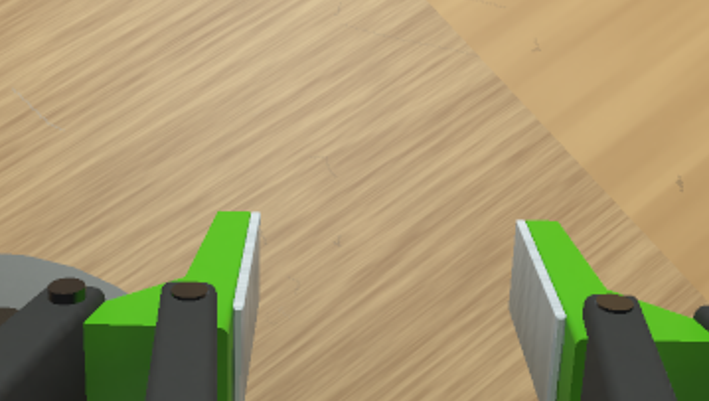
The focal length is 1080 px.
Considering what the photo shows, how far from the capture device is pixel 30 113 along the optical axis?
221 millimetres

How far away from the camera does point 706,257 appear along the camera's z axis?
0.728ft

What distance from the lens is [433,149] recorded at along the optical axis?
8.85 inches

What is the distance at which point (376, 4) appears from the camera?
0.24 metres
